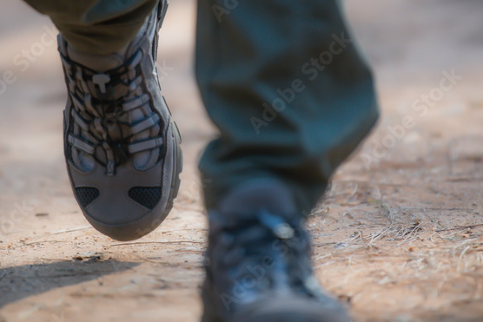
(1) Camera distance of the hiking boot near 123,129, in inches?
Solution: It's roughly 40.2in from the lens.
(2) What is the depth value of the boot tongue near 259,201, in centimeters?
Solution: I'd estimate 83.1cm.
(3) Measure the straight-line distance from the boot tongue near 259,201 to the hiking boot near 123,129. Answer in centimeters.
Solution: That's roughly 23.0cm.
